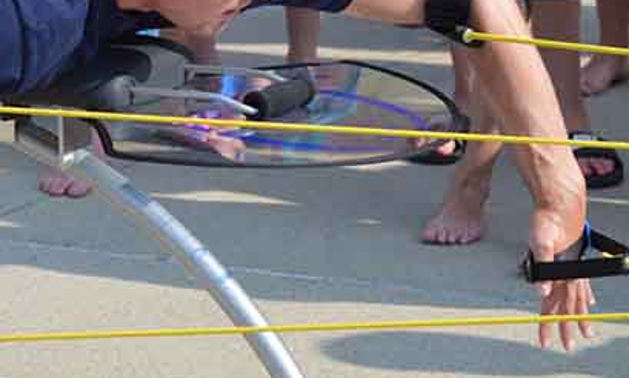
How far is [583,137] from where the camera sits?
828 centimetres

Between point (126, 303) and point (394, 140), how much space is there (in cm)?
133

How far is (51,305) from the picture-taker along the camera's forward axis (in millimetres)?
7174

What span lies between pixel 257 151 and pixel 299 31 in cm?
367

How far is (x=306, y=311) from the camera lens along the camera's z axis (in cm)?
706

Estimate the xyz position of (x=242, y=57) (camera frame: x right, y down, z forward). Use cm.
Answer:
(-21, -38, 1078)

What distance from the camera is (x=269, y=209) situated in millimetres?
8235

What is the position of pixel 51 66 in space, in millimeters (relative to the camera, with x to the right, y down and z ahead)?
(-351, -163, 4996)

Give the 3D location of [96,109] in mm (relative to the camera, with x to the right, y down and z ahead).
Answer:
(-303, -110, 5185)

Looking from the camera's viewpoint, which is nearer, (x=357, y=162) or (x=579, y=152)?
(x=357, y=162)

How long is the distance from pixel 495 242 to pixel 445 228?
0.11 metres

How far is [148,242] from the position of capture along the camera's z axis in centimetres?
786

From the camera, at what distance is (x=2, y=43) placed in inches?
188

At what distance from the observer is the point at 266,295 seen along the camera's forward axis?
7186mm

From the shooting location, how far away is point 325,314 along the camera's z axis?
7029 millimetres

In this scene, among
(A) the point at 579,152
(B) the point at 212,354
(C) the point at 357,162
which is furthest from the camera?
(A) the point at 579,152

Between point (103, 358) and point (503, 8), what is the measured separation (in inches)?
57.1

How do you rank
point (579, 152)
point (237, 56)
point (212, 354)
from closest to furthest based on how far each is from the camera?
1. point (212, 354)
2. point (579, 152)
3. point (237, 56)

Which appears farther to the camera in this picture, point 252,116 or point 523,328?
point 523,328

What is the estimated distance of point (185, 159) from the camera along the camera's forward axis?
214 inches

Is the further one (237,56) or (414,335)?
(237,56)

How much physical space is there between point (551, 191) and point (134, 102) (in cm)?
64

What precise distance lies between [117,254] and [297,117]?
198 centimetres
